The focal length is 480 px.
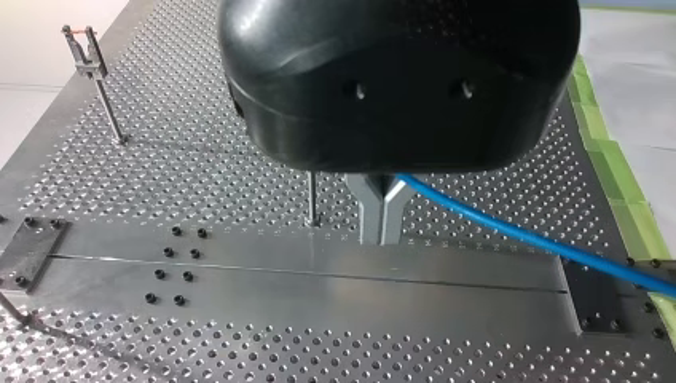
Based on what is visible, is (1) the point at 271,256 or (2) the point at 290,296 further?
(1) the point at 271,256

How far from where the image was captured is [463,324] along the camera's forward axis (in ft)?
1.64

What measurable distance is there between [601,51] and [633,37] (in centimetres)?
9.9

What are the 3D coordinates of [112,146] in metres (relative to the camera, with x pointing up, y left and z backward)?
(0.084, 0.319, -0.672)

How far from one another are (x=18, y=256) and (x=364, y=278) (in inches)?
15.15

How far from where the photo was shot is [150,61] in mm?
813

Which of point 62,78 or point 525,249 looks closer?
point 525,249

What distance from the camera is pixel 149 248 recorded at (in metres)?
0.56

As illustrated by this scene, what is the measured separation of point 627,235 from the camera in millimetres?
593

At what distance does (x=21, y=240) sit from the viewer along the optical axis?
21.79 inches

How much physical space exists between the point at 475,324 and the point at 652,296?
8.06 inches

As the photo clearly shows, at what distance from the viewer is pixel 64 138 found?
678 millimetres

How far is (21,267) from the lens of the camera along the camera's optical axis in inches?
20.83

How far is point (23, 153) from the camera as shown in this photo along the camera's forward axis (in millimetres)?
654

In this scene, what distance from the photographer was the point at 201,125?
2.324ft

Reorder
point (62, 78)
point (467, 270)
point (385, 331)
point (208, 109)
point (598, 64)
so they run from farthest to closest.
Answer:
point (62, 78) > point (598, 64) > point (208, 109) > point (467, 270) > point (385, 331)

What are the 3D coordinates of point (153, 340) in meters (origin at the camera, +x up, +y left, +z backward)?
(-0.132, 0.187, -0.480)

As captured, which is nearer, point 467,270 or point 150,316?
point 150,316

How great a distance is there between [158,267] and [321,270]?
0.592ft

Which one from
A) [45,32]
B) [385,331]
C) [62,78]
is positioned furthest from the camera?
[62,78]

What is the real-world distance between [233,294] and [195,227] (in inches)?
4.33

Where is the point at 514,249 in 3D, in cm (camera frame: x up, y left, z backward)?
(-5.1, -20.0, -56.8)

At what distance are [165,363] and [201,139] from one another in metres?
0.33
